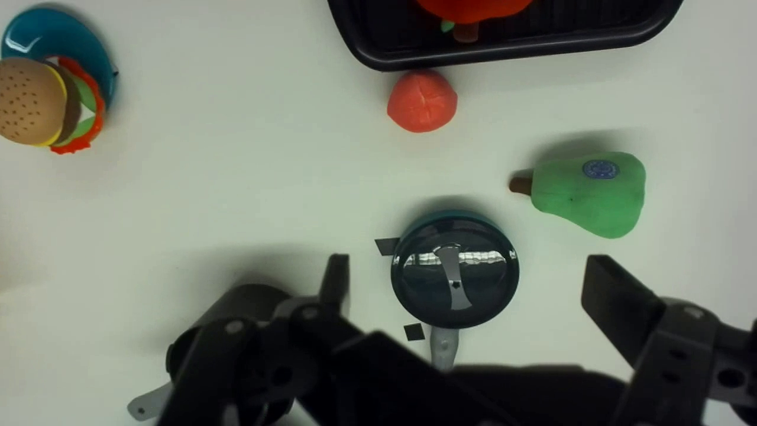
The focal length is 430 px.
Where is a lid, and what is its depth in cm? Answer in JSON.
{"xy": [482, 295], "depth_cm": 38.6}
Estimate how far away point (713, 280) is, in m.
0.399
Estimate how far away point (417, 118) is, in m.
0.324
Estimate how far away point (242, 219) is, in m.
0.412
